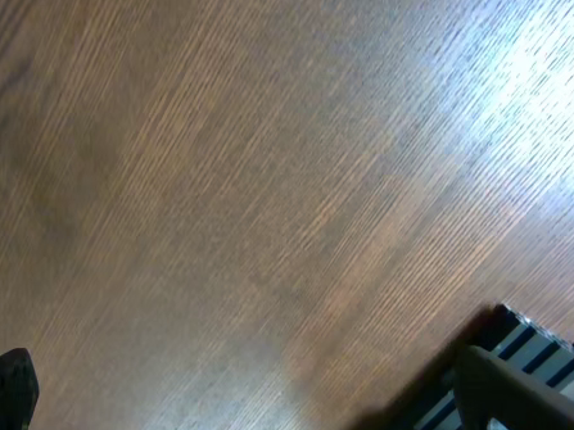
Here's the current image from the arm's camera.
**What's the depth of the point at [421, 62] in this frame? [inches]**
9.1 in.

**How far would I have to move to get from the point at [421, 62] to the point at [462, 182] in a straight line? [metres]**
0.074 m.

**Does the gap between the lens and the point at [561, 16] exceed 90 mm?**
Yes.

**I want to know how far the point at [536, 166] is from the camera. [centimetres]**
25.6 cm.

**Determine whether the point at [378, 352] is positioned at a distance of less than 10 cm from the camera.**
No.

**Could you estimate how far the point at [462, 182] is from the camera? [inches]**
10.1 in.

